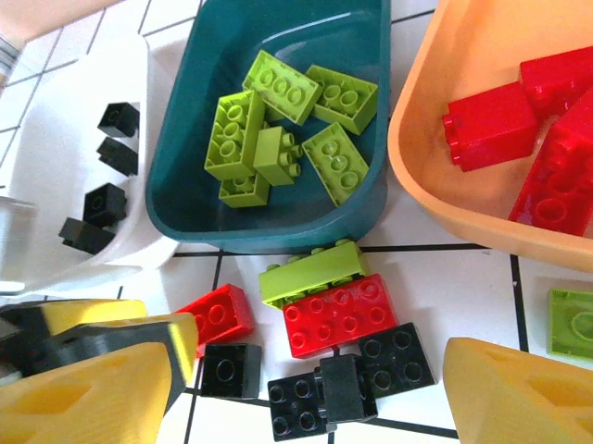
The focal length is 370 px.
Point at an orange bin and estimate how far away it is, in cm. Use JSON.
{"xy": [476, 43], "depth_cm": 25.2}
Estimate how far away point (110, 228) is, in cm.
34.6
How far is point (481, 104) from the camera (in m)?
0.207
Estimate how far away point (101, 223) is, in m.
0.334
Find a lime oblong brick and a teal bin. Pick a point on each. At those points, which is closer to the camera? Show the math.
Lime oblong brick: pixel (287, 90), depth ≈ 27.7 cm
Teal bin: pixel (343, 36), depth ≈ 31.6 cm
Depths: 27.7 < 31.6
Answer: lime oblong brick
